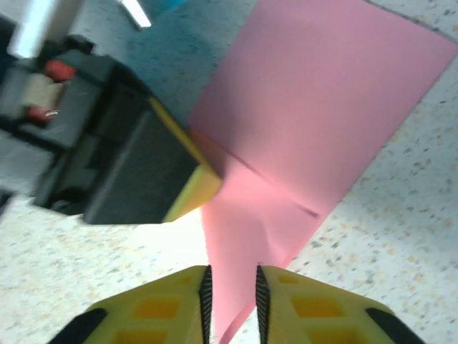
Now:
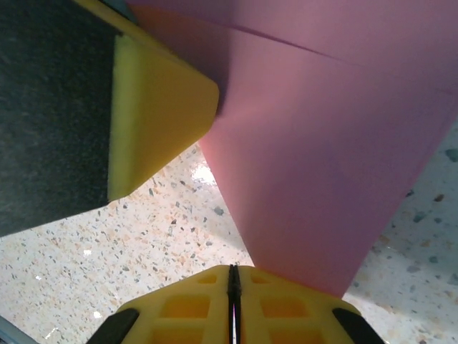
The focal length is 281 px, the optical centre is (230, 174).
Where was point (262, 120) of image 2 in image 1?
[237, 203]
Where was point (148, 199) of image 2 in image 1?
[154, 227]
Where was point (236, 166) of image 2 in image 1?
[216, 222]
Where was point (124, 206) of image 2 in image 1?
[135, 227]
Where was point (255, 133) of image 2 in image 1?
[231, 209]
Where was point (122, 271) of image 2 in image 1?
[110, 272]
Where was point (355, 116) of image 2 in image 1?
[278, 215]
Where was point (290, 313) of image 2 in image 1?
on the gripper
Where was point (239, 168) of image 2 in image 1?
[217, 224]
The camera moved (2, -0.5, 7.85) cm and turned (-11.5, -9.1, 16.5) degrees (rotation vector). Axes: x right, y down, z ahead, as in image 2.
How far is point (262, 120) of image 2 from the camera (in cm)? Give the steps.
Match in image 1: (237, 203)
Lens distortion: small
With the camera's turn undone = (237, 203) rotated by (11.5, 9.1, -16.5) degrees = (282, 137)
Parallax in x = 282 - 262 = 20 px
Pixels from centre = 282 - 230 = 52 px
Depth = (focal length * move right - pixels from centre * move ahead) / parallax = (281 * 2 - 52 * 7.85) / 20 = (562 - 408.2) / 20 = 153.8 / 20 = 7.7 cm
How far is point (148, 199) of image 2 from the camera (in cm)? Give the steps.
Match in image 1: (154, 227)
Lens distortion: small
With the camera's turn undone = (154, 227) rotated by (11.5, 9.1, -16.5) degrees = (210, 182)
Parallax in x = 210 - 148 = 62 px
Pixels from centre = 210 - 230 = -20 px
Depth = (focal length * move right - pixels from centre * move ahead) / parallax = (281 * 2 - (-20) * 7.85) / 62 = (562 - (-157)) / 62 = 719 / 62 = 11.6 cm
